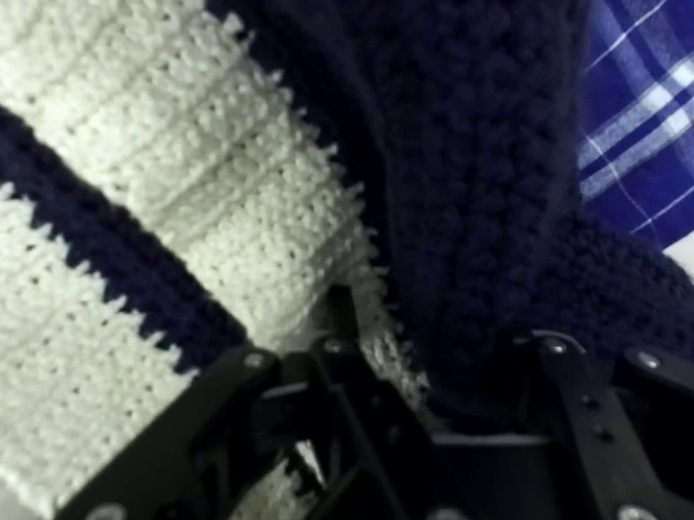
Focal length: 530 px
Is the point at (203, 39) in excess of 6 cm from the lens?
Yes
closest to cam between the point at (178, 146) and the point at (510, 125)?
the point at (510, 125)
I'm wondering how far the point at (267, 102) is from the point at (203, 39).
Around 2.4 cm, point to point.
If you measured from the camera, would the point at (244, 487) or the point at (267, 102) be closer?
The point at (244, 487) is the nearer one.
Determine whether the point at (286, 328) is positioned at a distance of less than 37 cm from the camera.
Yes
